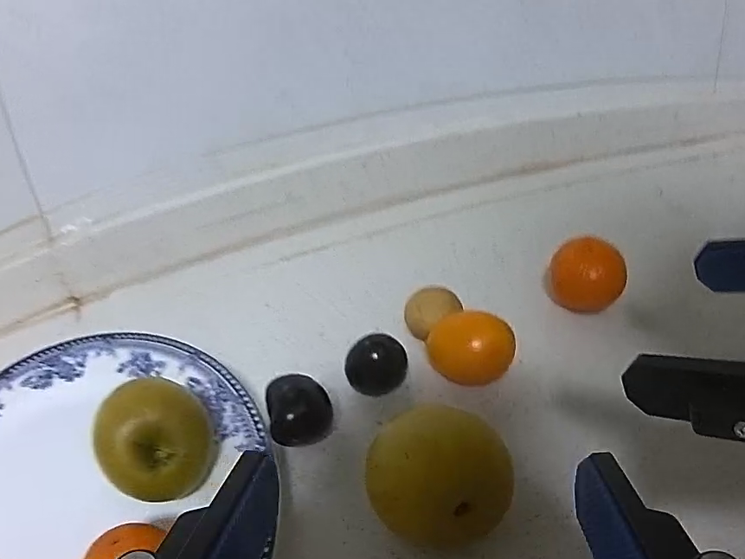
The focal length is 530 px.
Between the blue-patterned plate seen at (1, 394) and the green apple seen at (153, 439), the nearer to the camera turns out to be the green apple.
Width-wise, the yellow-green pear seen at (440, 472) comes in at 1.9 inches.
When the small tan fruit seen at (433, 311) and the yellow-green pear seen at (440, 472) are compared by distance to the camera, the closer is the yellow-green pear.
